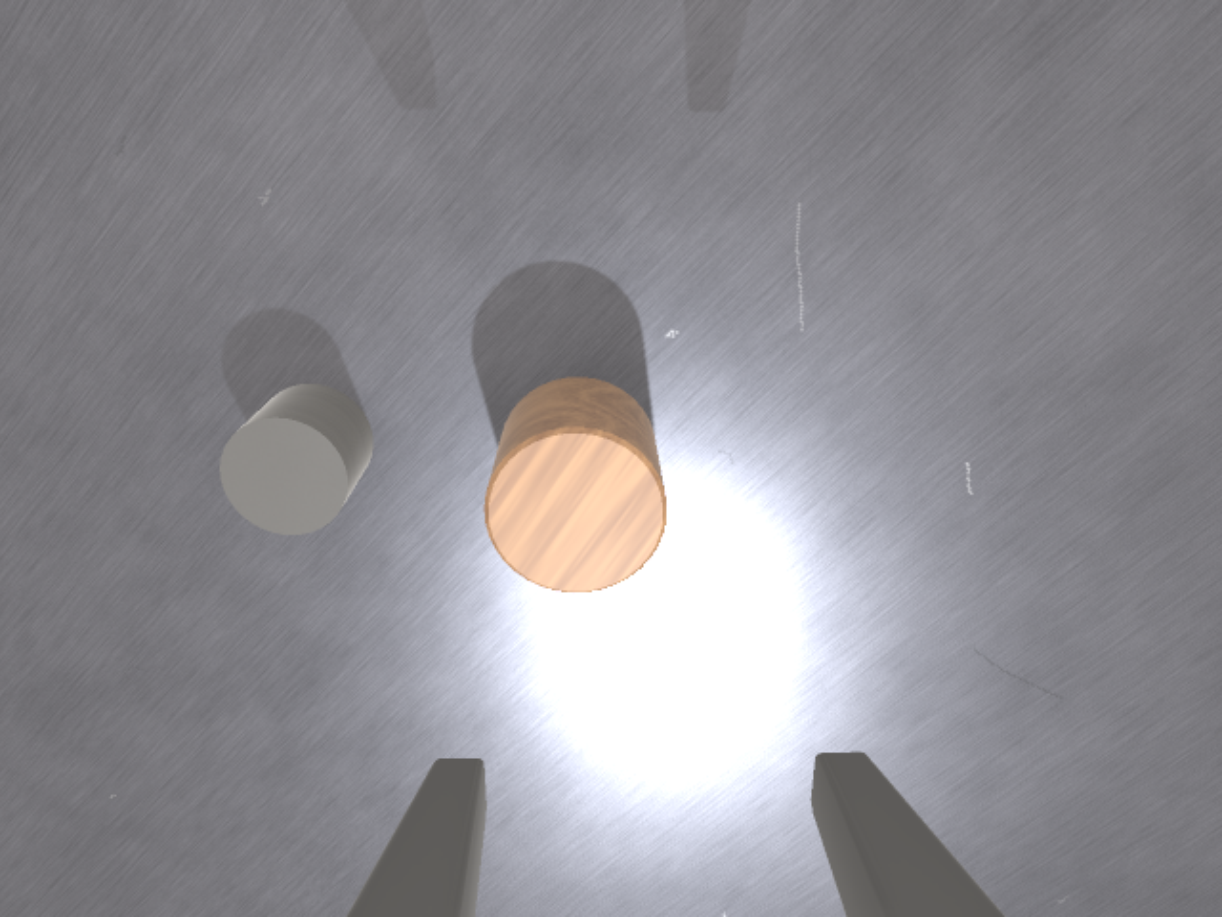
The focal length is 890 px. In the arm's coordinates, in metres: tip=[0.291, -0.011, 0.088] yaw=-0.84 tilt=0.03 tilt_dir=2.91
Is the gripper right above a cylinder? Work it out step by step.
Cylinder: at (577, 488)
Going straight down, the gripper lands at: (629, 538)
Error right in the picture ≈ -0.011 m
Error up in the picture ≈ 0.012 m
Picture right, in the arm's axes = (cos(yaw), sin(yaw)) = (cos(-0.84), sin(-0.84)) = (0.667, -0.745)
Picture up, in the arm's axes = (-sin(yaw), cos(yaw)) = (0.745, 0.667)
Move = error right × picture right + error up × picture up = -0.011 × (0.667, -0.745) + 0.012 × (0.745, 0.667) = (0.002, 0.016) m
Target = tip + move = (0.291, -0.011) + (0.002, 0.016) = (0.293, 0.005) m
Distance to move = √(0.002² + 0.016²) = 0.016 m
Lined up (within 0.02 m)? 0.016 < 0.02, so yes
